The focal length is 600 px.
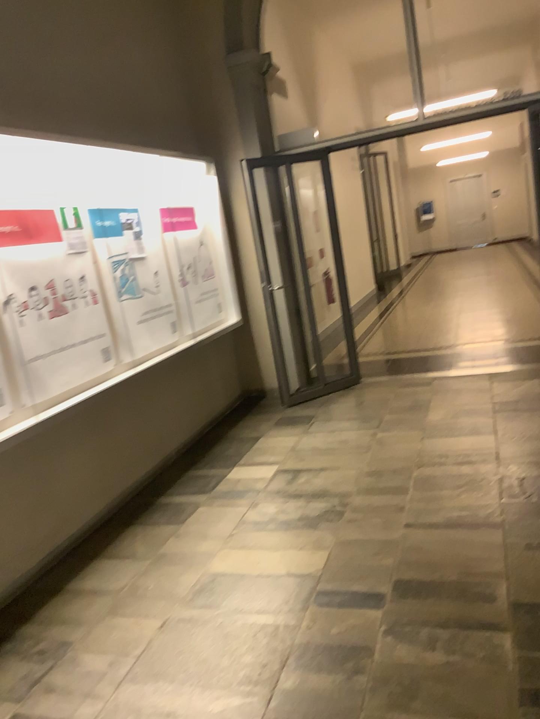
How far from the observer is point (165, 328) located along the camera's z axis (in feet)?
14.1

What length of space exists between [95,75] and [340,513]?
10.2ft

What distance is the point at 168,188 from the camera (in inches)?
174

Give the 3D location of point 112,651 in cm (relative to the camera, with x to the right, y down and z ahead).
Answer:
(-61, 117, 234)

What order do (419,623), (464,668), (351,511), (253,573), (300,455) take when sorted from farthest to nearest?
(300,455) → (351,511) → (253,573) → (419,623) → (464,668)

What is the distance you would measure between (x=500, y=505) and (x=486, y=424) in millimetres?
1097

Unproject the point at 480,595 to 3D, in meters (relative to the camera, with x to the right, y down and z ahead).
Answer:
(0.81, 0.93, 2.29)

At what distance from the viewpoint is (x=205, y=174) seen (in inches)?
194

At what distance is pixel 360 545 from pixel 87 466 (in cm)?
163

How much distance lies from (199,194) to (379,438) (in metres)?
2.40

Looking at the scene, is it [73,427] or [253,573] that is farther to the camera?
[73,427]

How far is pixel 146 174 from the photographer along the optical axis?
4148 mm

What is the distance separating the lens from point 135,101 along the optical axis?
13.8 ft

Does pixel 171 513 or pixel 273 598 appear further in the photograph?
pixel 171 513

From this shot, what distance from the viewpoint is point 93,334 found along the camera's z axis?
11.5 ft

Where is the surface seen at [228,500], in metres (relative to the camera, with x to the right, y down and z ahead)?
(-0.24, 0.87, 3.54)

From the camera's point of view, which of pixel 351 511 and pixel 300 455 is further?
pixel 300 455

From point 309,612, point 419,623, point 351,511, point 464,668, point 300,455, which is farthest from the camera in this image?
point 300,455

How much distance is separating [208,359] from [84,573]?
2.12 m

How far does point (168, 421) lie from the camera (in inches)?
171

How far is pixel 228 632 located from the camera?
7.67ft

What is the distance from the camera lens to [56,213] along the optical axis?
3.32 metres

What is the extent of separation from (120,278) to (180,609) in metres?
2.10
